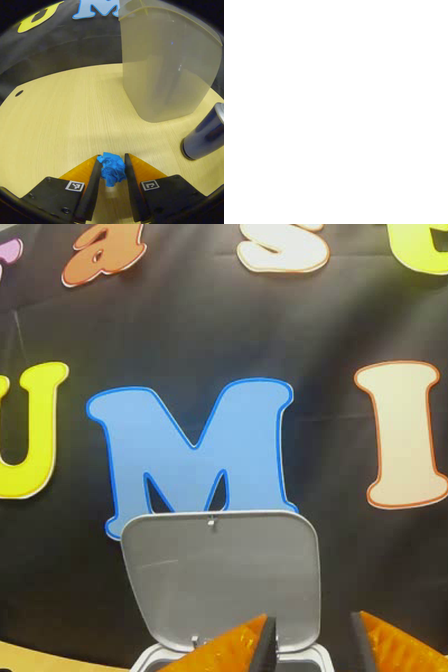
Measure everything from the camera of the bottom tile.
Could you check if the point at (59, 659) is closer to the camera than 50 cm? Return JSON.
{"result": false}

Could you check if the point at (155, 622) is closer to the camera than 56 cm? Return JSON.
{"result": true}

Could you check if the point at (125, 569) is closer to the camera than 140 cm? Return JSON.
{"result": true}

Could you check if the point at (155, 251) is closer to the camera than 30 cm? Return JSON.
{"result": false}

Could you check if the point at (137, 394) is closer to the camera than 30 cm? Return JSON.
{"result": false}

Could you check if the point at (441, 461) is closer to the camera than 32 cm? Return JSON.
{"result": false}

